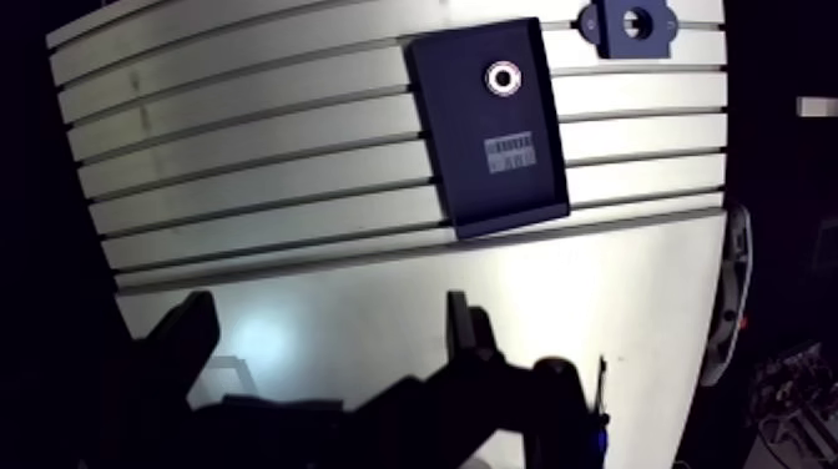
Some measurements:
Measured side to side, is the small white label larger than 0.8 inches?
Answer:
yes
Quick one: depth of the small white label? I need it in inches. Use a full sentence.
Answer:
From the look of it, the small white label is 19.0 inches from the camera.
